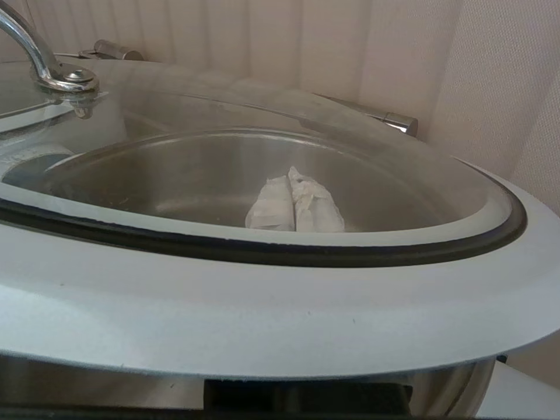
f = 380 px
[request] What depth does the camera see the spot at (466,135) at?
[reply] 341 millimeters
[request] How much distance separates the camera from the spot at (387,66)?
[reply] 362 millimeters
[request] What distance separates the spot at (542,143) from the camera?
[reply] 306 millimeters
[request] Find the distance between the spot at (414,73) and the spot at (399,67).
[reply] 15 millimeters
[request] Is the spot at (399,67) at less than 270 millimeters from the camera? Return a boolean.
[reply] false
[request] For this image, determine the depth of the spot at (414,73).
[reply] 349 millimeters
